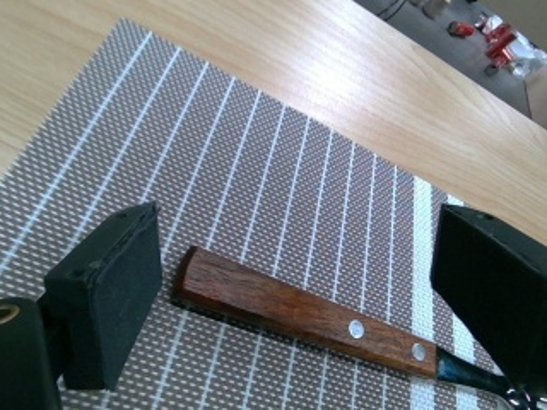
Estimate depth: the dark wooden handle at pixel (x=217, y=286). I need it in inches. Around 4.4 inches
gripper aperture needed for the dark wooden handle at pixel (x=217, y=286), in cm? Around 1.4 centimetres
